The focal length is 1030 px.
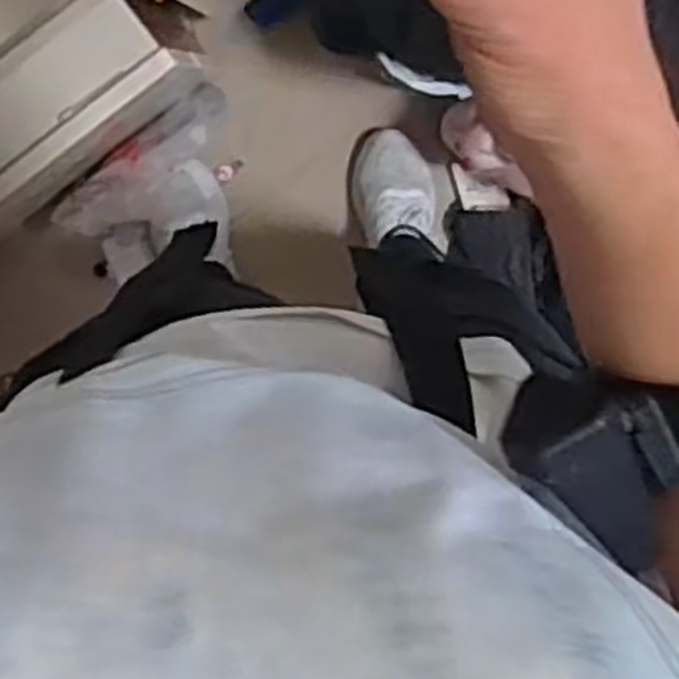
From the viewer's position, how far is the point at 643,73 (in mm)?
271

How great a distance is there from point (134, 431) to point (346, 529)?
2.94 inches

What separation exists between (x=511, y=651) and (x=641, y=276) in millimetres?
118

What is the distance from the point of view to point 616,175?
278 millimetres

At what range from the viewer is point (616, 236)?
11.43 inches

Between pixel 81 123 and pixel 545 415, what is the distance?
0.680 m

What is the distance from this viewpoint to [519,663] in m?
0.231

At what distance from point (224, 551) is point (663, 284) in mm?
144

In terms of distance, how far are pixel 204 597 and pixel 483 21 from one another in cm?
15.2

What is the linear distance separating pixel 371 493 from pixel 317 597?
43mm

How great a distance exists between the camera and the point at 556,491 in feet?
1.010

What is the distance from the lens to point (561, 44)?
25.6cm

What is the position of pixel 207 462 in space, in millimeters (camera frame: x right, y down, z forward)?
(-37, 33, 296)

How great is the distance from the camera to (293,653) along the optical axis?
23.3 cm

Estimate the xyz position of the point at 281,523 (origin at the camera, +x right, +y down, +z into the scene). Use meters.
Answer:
(-0.015, 0.046, 0.273)

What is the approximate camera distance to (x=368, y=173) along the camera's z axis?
1337 millimetres

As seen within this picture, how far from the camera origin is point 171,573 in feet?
0.831

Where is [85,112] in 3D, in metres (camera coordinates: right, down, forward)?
(-0.221, -0.200, 0.882)
